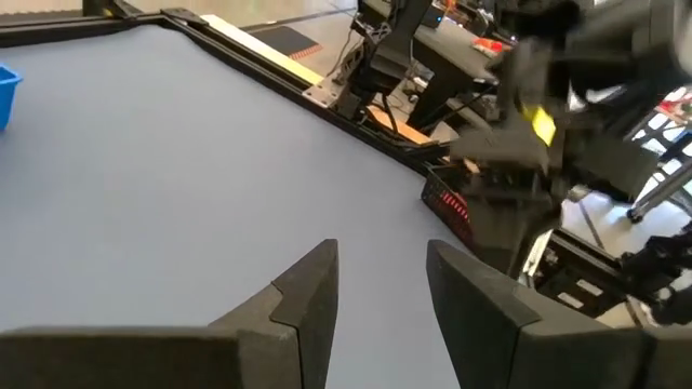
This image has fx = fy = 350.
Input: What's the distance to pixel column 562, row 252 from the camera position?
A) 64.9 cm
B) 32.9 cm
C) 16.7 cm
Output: A
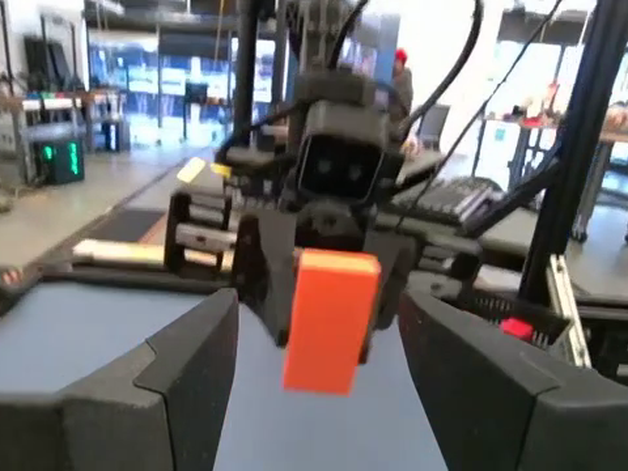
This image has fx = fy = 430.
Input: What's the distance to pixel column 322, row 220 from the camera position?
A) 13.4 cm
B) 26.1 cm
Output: B
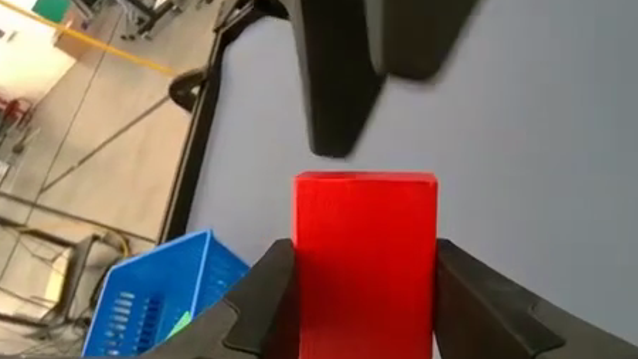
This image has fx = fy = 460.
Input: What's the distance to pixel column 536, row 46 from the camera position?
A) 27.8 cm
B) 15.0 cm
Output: A
